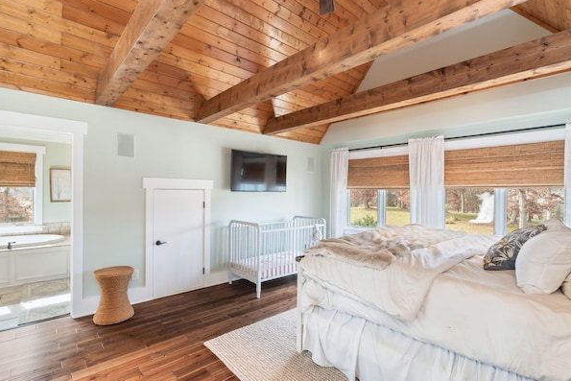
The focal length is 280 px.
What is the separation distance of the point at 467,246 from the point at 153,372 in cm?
289

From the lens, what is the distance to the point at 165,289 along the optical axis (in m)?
3.71

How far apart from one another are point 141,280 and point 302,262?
2364 mm

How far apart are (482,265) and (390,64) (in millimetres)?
3661

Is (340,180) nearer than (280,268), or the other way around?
(280,268)

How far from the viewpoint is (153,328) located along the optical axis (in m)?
2.85

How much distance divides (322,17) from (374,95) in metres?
1.28

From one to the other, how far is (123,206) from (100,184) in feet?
1.18

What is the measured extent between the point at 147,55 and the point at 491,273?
2.91 metres

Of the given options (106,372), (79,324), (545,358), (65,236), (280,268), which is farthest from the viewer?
(65,236)

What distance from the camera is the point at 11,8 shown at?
7.56 ft

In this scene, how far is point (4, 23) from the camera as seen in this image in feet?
7.74

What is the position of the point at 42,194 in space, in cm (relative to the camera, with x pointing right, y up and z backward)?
(-432, -7, -486)

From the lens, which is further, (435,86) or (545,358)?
(435,86)

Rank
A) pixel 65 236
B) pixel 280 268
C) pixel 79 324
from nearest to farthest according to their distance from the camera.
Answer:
pixel 79 324
pixel 280 268
pixel 65 236

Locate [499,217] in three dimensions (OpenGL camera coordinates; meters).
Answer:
(2.96, -0.37, -3.91)

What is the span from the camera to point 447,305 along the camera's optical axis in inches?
64.2

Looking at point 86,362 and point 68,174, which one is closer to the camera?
point 86,362

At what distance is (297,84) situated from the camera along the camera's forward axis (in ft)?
8.53

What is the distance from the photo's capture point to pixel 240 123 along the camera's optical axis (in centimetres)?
441

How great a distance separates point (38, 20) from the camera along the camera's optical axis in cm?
244

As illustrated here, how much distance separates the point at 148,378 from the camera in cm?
210

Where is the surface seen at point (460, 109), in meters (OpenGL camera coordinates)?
(2.43, 1.12, -3.94)
